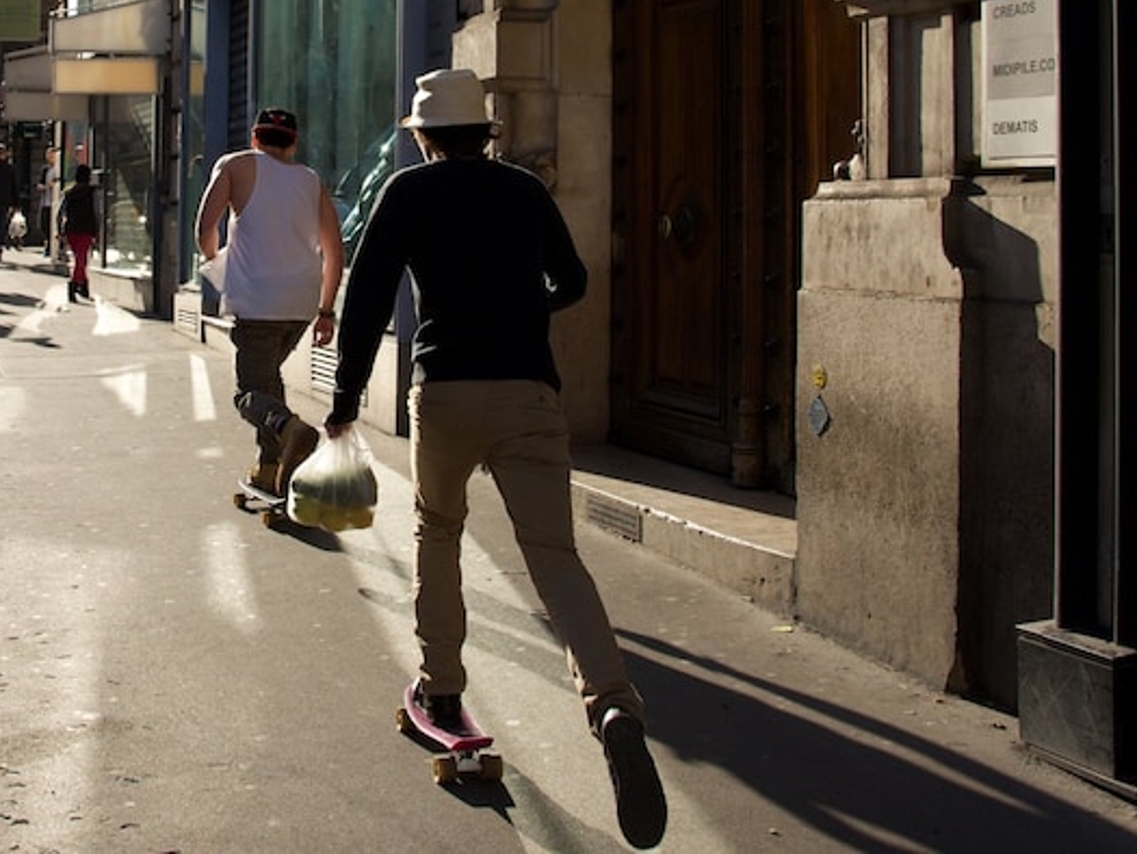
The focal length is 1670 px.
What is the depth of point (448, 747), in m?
4.074
